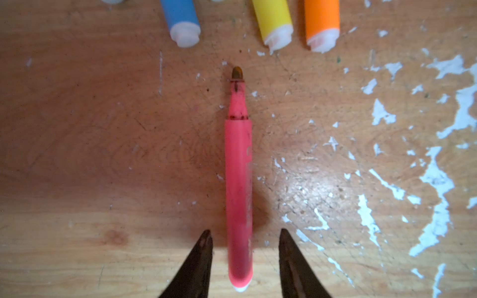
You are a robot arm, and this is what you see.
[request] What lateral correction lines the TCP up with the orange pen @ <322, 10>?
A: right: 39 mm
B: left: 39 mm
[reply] A
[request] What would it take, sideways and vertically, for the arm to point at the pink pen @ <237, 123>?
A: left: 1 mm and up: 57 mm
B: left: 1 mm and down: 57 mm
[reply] A
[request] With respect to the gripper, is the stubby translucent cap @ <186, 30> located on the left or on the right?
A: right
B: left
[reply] B
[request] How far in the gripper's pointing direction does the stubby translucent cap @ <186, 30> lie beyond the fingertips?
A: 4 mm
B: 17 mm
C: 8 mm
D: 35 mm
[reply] D
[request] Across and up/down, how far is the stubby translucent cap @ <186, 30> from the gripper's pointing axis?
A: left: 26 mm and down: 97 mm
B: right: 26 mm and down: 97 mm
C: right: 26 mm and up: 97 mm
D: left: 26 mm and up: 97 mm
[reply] D
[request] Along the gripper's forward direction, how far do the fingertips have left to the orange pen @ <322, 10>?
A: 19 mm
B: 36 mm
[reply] B
